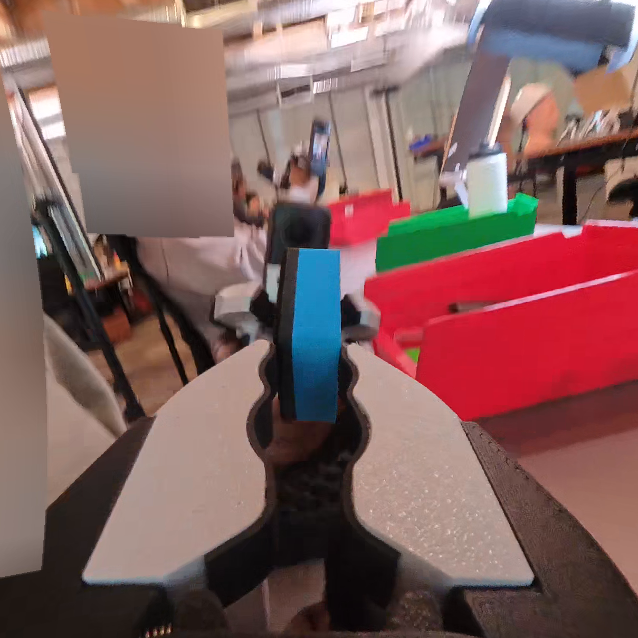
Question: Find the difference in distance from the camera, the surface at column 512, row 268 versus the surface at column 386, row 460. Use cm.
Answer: 45.3

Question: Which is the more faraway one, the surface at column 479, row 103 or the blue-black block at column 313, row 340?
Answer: surface at column 479, row 103

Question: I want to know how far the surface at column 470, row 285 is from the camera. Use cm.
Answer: 53.3

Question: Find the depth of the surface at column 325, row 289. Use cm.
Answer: 14.1

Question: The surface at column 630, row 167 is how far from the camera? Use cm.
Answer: 355.0

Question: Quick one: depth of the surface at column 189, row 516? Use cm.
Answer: 6.8

